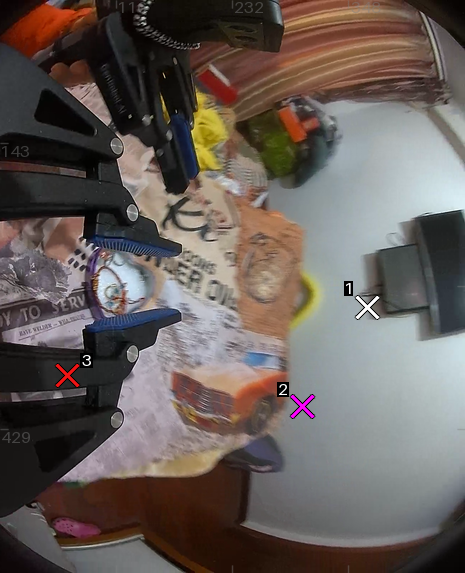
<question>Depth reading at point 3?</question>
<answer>Approximately 4.8 centimetres.</answer>
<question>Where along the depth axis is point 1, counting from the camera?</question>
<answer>Approximately 114.7 centimetres.</answer>
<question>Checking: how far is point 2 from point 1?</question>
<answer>Approximately 75.1 centimetres.</answer>
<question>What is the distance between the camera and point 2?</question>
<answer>Approximately 121.1 centimetres.</answer>
